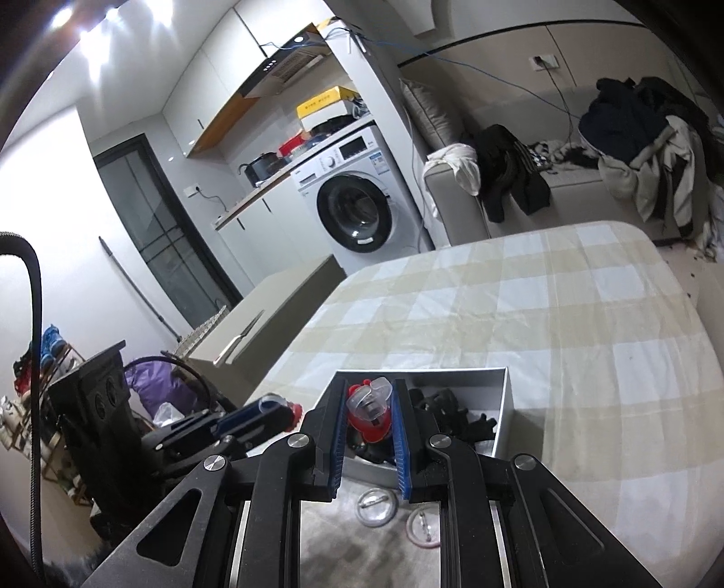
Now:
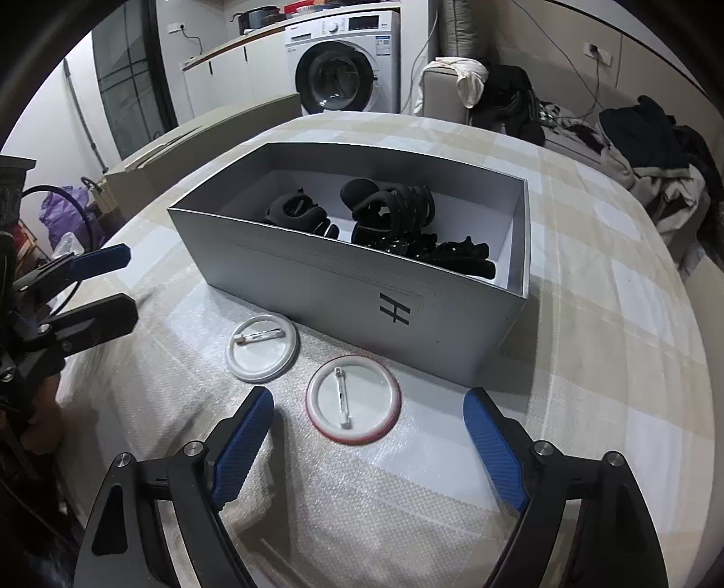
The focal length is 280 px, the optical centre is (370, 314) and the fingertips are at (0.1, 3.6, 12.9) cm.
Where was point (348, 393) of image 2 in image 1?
[427, 523]
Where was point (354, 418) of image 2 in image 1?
[432, 535]
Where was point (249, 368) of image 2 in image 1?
[371, 519]
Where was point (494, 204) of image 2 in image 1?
[494, 385]
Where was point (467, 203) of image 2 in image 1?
[475, 388]
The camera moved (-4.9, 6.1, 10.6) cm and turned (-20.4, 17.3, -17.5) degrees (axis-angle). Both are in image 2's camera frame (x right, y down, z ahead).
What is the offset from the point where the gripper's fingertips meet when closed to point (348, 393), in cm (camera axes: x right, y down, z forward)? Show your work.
Same point in image 1: (427, 523)
Lens distortion: large, but it mostly cancels out here
Without the rotation = (427, 523) rotated by (20.4, -17.3, 17.5) degrees = (298, 393)
Shift in x = 298 - 348 = -50 px
Pixels from centre = 298 - 370 = -72 px
Depth = (focal length × move right - pixels from centre × move ahead) / shift = (280 × (-4.9) - (-72) × 10.6) / (-50) = (-1372 - (-763.2)) / (-50) = -608.8 / (-50) = 12.2 cm
Right of the camera = (x - centre x) × depth / focal length = (348 - 370) × 12.2 / 280 = -1.0 cm
Down from the camera = (y - centre y) × depth / focal length = (393 - 314) × 12.2 / 280 = 3.4 cm
From the fingertips = (right, down, depth) - fingertips = (-1.0, 3.4, 12.2) - (0.1, 3.6, 12.9) = (-1.1, -0.2, -0.7) cm
Would closing now pinch that exact spot? yes
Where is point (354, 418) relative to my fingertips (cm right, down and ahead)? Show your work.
Same point in image 1: (432, 535)
Lens distortion: large, but it mostly cancels out here
Without the rotation = (432, 535) rotated by (20.4, -17.3, 17.5) degrees = (300, 401)
Shift in x = 300 - 354 = -54 px
Pixels from centre = 300 - 370 = -70 px
Depth = (focal length × move right - pixels from centre × move ahead) / shift = (280 × (-4.9) - (-70) × 10.6) / (-54) = (-1372 - (-742)) / (-54) = -630 / (-54) = 11.7 cm
Right of the camera ≈ -0.7 cm
Down from the camera ≈ 4.5 cm
From the fingertips = (right, down, depth) - fingertips = (-0.7, 4.5, 11.7) - (0.1, 3.6, 12.9) = (-0.8, 0.9, -1.2) cm
Would closing now pinch that exact spot? yes
